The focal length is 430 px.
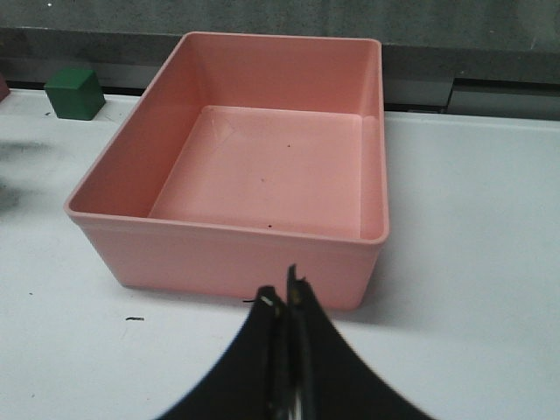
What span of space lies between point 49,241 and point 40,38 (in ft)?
1.078

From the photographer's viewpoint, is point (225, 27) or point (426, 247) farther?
point (225, 27)

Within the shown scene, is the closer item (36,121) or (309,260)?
(309,260)

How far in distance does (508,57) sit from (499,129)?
8.8 cm

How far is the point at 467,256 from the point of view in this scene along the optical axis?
41.0 cm

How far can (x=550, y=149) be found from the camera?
1.705 ft

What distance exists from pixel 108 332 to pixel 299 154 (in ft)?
0.928

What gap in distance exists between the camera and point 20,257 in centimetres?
42.0

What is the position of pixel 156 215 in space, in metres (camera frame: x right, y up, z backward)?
(-0.127, -0.017, -0.453)

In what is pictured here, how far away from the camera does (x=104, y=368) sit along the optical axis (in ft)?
1.119

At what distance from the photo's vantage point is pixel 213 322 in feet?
1.204

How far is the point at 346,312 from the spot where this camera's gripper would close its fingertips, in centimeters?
26.8

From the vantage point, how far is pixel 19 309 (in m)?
0.380

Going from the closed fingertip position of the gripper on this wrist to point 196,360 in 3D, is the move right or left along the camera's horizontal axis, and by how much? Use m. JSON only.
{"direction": "left", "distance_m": 0.067}

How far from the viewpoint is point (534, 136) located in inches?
21.12

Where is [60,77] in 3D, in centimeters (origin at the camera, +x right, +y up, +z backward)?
(-28.2, 15.9, -56.6)

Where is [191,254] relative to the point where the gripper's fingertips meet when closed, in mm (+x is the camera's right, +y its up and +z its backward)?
(-70, -10, -220)

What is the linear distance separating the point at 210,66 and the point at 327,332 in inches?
20.42

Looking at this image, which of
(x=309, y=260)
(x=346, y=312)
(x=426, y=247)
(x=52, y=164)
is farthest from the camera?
(x=52, y=164)

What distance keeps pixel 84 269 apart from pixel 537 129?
0.550 m

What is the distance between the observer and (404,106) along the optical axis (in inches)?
23.30

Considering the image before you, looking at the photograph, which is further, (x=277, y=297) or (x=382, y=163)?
(x=382, y=163)

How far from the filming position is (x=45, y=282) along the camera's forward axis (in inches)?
15.73

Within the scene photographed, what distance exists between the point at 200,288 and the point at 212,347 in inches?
2.03

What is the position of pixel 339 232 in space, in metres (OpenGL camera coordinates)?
(0.062, -0.033, -0.432)

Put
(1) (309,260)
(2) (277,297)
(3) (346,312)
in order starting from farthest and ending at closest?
(3) (346,312) > (1) (309,260) > (2) (277,297)

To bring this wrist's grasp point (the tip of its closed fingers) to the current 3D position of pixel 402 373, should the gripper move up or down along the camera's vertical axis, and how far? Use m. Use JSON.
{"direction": "down", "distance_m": 0.101}
